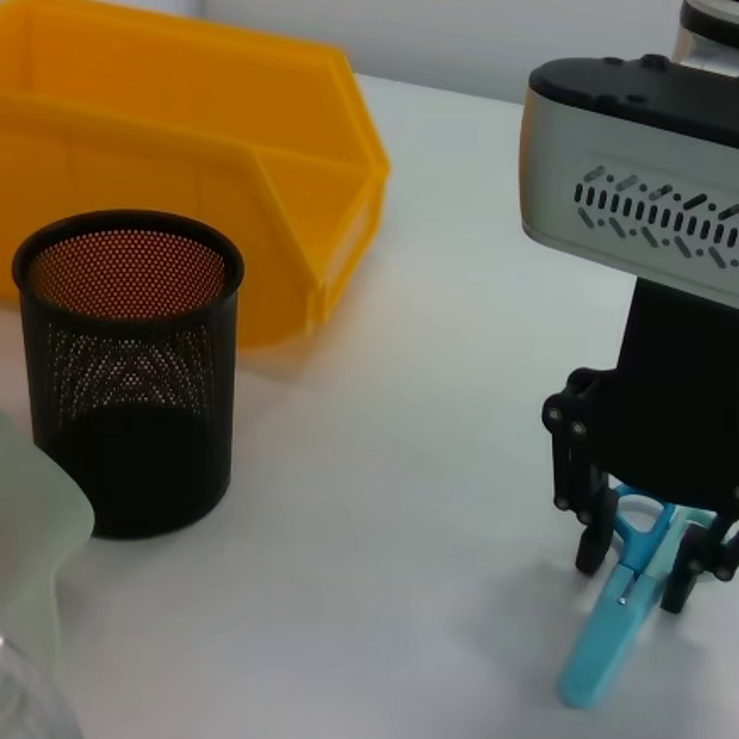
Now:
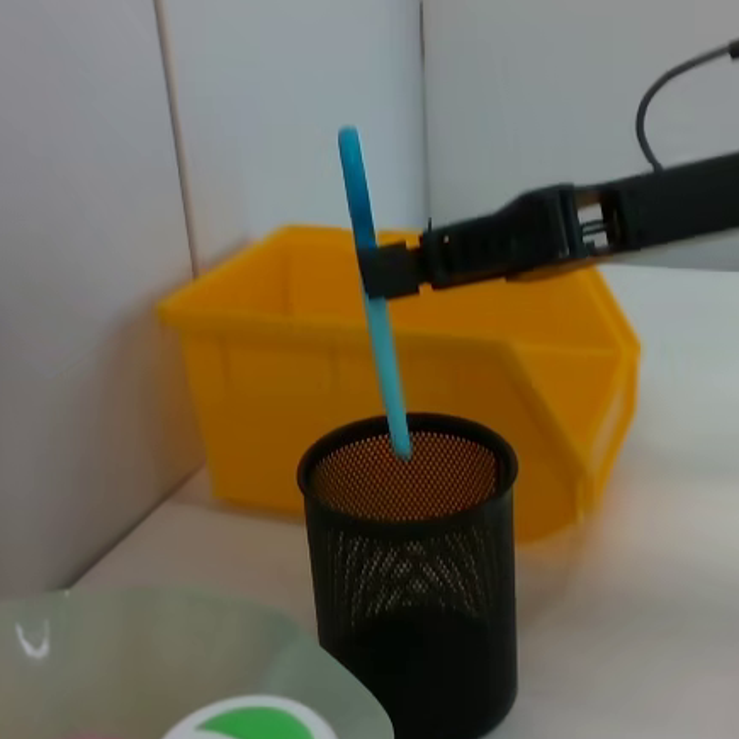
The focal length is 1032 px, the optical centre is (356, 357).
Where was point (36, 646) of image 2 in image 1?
out of view
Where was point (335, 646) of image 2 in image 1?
[48, 439]
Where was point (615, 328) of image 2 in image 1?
[366, 145]
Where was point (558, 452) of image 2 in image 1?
[291, 263]
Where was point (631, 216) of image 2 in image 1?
moved
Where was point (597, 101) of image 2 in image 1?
out of view
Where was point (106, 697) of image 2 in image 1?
out of view
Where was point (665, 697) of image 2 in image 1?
[363, 493]
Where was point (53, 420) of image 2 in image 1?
out of view
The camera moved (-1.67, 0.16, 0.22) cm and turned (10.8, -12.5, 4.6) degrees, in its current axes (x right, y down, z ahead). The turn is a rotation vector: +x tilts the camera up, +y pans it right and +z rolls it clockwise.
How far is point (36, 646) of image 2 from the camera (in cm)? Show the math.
In image 1: out of view, so can't triangulate
Estimated depth ≈ 40.1 cm
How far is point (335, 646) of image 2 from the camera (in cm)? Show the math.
In image 1: (48, 439)
Lens distortion: small
Without the rotation = (48, 439) rotated by (-10.8, 12.5, -4.6) degrees = (291, 649)
Shift in x = 291 − 335 = -44 px
Pixels from centre = 291 − 356 = -65 px
Depth = (focal length × move right − pixels from centre × move ahead) ÷ shift = (1032 × (-1.67) − (-65) × 0.22) ÷ (-44) = (-1723.44 − (-14.3)) ÷ (-44) = -1709.14 ÷ (-44) = 38.8 cm
